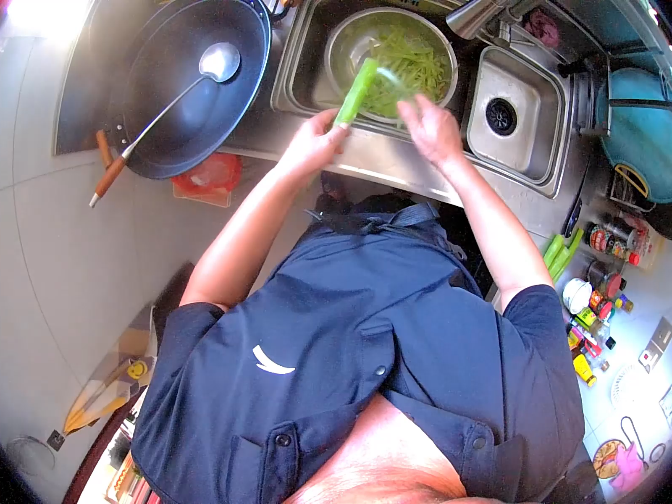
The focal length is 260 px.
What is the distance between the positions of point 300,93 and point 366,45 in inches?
10.01

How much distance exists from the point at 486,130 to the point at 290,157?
576mm

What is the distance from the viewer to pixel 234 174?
0.645 meters

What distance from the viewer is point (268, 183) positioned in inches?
13.01

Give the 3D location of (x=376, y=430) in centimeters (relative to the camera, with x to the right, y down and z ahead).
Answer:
(2.9, 12.7, 14.9)

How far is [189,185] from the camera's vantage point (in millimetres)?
680

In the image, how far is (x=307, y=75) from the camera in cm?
62.4

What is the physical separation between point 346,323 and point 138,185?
2.301ft

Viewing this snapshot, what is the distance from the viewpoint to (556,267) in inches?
20.48

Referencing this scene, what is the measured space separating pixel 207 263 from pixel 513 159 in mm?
776

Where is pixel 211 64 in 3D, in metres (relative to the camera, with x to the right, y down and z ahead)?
(-0.258, -0.381, 0.382)

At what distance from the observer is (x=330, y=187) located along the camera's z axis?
1251 millimetres

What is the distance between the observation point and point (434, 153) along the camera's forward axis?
1.145 feet

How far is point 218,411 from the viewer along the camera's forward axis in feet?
0.517

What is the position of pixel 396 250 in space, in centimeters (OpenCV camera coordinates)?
(6.9, -0.2, 29.1)

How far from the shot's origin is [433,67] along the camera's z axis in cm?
53.8
